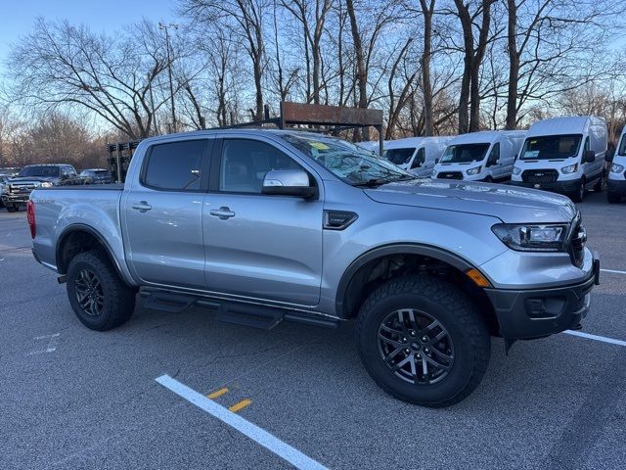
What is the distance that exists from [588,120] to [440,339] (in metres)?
15.3

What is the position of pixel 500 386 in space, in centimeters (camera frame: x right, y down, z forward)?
(133, 107, 337)

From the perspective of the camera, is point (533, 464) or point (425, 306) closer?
point (533, 464)

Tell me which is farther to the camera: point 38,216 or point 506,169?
point 506,169

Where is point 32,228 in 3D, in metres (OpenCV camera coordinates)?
(-3.08, -0.07, 5.24)

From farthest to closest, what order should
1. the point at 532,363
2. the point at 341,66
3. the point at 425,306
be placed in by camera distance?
the point at 341,66 > the point at 532,363 > the point at 425,306

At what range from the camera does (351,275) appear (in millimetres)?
3236

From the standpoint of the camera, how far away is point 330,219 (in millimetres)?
3289

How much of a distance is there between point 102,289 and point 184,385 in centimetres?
164

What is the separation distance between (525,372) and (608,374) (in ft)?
1.86

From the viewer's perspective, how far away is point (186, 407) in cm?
322

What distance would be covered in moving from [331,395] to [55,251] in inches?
133

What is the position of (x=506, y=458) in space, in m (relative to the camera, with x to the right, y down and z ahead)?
(1.05, 1.21, 2.58)

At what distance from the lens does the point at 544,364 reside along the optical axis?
3670 millimetres

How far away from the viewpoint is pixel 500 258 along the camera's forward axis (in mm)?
2793

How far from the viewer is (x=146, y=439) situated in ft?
9.41

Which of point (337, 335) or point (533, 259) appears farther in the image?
point (337, 335)

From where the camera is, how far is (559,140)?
15.3 metres

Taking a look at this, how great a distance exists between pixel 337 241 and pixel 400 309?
2.03ft

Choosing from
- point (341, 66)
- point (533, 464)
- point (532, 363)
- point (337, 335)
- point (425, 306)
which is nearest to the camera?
point (533, 464)

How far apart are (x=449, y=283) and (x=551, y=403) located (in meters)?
1.03

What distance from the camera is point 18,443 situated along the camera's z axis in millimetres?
2883

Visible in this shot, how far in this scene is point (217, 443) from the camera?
2811 mm
